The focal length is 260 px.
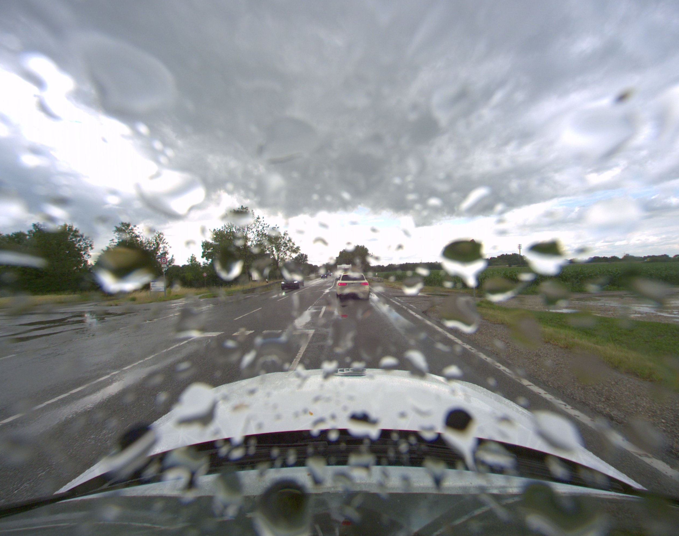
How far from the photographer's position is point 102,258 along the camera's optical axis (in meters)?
43.5

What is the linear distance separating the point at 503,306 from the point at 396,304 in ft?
15.9

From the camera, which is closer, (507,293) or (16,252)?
(507,293)

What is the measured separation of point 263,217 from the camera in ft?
129

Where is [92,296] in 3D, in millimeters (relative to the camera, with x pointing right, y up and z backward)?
(-36172, -4084, -38574)

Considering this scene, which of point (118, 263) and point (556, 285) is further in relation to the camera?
point (118, 263)

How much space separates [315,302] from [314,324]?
208 inches

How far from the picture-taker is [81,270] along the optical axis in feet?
140

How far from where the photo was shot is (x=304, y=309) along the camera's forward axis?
10.4 m

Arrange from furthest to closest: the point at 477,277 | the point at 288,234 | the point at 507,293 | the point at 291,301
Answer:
the point at 288,234
the point at 477,277
the point at 507,293
the point at 291,301

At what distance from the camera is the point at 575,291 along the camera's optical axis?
19.6 m

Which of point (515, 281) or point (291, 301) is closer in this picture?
point (291, 301)

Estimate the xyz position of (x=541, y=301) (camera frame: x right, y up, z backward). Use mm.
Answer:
(11182, -1799, -14476)

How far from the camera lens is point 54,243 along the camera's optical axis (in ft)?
129

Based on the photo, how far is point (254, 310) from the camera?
10938mm

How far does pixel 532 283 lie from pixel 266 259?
35.7 meters

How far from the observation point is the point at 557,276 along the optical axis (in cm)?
2124

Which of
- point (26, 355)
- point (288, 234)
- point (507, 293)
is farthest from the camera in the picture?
point (288, 234)

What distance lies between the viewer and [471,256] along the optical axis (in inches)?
461

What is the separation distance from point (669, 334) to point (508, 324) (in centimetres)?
408

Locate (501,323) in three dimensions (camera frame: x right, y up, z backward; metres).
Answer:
(4.69, -1.60, -7.60)

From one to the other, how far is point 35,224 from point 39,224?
53cm

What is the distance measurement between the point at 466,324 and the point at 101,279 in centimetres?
4744
